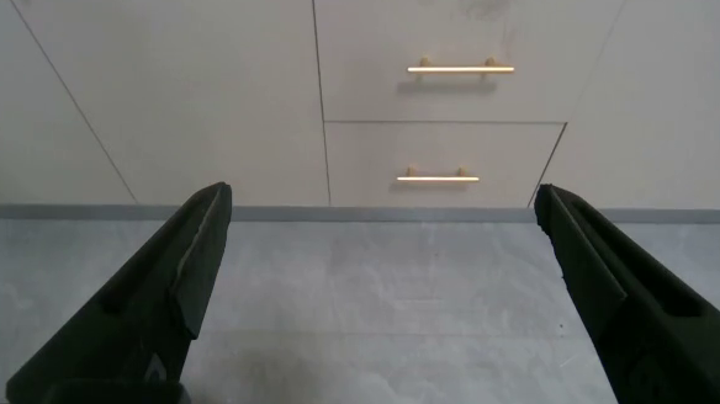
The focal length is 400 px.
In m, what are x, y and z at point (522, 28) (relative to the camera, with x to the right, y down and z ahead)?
(0.226, -0.242, 0.562)

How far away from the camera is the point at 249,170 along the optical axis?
765 mm

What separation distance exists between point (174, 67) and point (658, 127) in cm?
80.8

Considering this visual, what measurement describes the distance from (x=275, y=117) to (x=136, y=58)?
0.219 metres

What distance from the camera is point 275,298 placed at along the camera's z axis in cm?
78.3

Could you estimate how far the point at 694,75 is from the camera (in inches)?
24.56

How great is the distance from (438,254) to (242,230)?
0.428m

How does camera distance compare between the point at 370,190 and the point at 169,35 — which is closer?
the point at 169,35

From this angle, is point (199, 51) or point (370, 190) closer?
point (199, 51)

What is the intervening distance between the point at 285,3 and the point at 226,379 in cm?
60.7

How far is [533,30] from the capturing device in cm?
56.3

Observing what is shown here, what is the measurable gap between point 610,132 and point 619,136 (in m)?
0.022

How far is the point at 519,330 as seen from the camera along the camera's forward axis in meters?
0.761

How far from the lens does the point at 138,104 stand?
2.135 feet

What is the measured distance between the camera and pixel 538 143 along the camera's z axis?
72.3cm

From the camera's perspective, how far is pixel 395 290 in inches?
31.60

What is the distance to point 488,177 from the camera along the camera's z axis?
78.7cm

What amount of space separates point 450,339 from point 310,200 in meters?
0.383

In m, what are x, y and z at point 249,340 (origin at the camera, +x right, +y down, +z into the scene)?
(-0.201, 0.252, 0.730)

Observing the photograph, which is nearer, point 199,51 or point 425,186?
point 199,51

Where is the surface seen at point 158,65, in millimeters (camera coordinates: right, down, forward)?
(-302, -204, 600)
